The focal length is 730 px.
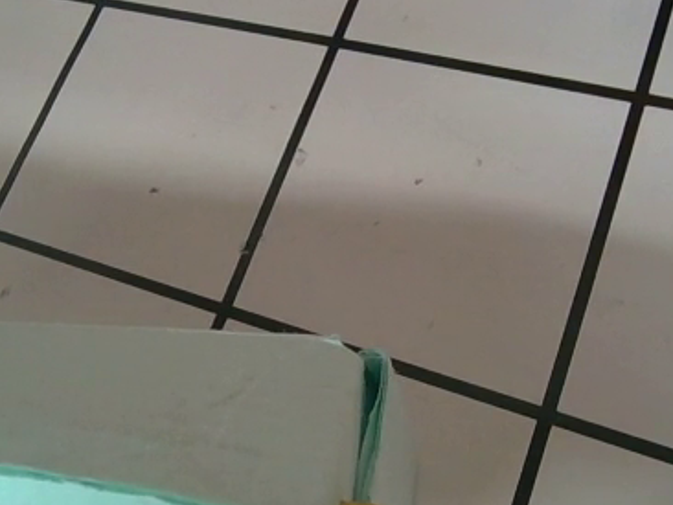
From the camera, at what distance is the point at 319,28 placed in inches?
10.10

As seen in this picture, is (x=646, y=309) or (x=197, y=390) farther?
(x=646, y=309)

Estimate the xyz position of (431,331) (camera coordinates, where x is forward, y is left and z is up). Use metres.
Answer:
(0.209, -0.027, -0.023)

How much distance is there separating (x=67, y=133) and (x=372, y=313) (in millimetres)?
135

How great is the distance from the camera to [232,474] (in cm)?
8.9

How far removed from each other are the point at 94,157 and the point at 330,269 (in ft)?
0.325

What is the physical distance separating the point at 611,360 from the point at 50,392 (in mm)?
149

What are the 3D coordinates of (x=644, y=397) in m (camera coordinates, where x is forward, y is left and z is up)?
(0.191, -0.081, -0.038)

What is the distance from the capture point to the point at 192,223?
0.239 metres

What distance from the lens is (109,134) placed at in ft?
0.852

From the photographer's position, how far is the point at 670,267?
20.2 cm

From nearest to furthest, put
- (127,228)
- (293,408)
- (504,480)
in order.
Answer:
1. (293,408)
2. (504,480)
3. (127,228)

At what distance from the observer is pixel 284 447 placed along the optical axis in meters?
0.092

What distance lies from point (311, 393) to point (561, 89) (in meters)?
0.165

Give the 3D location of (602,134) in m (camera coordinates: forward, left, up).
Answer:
(0.220, -0.079, 0.035)

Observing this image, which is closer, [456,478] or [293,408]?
[293,408]

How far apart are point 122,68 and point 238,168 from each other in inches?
2.63

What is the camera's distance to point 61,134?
0.265m

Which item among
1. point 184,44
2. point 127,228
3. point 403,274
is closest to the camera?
point 403,274

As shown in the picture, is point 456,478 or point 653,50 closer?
point 456,478

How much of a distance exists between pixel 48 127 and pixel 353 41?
0.382 ft

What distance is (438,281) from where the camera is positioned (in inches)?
8.44

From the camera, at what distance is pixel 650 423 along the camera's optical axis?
18.8cm
